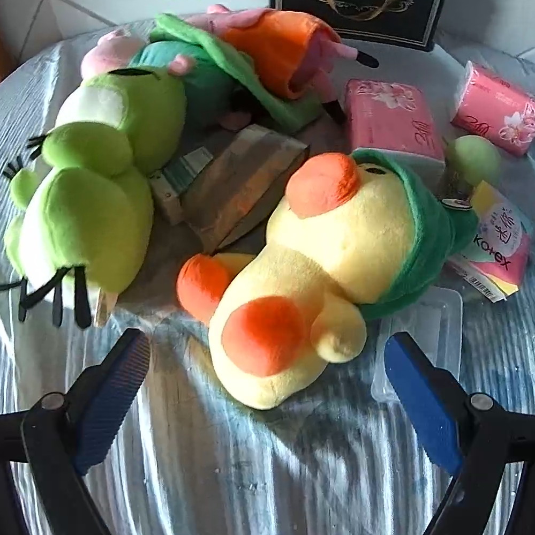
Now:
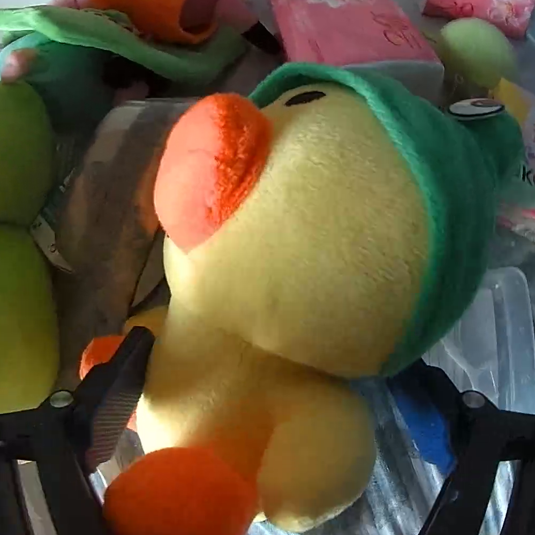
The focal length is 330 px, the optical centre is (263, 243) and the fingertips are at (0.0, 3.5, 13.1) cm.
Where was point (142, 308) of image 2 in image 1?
[225, 250]
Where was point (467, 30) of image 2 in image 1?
[473, 145]
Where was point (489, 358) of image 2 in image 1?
[432, 350]
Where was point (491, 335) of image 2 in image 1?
[434, 336]
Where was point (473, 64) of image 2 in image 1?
[467, 168]
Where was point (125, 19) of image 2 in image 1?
[252, 63]
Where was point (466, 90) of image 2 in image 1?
[458, 184]
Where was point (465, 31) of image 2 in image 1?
[471, 145]
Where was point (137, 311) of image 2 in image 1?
[221, 251]
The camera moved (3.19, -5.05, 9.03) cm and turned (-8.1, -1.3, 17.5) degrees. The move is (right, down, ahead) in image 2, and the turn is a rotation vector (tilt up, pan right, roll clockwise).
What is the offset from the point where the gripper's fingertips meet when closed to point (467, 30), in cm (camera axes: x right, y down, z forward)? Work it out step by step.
Same point in image 1: (473, 145)
Lens distortion: too large to triangulate
Depth by eye ≈ 15.1 cm
Right of the camera ≈ 13.4 cm
Down from the camera ≈ -14.0 cm
From the fingertips = (right, down, depth) − fingertips = (13.4, -14.0, 15.1) − (0.0, 3.5, 13.1) = (13.4, -17.5, 2.0) cm
If I closed now, would that point be between the fingertips? no
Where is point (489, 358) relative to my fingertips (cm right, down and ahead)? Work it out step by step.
Same point in image 1: (432, 350)
Lens distortion: too large to triangulate
Depth by eye ≈ 13.7 cm
Right of the camera ≈ 12.0 cm
Down from the camera ≈ 6.1 cm
From the fingertips = (right, down, depth) − fingertips = (12.0, 6.1, 13.7) − (0.0, 3.5, 13.1) = (12.0, 2.6, 0.6) cm
If I closed now, would that point be between the fingertips? no
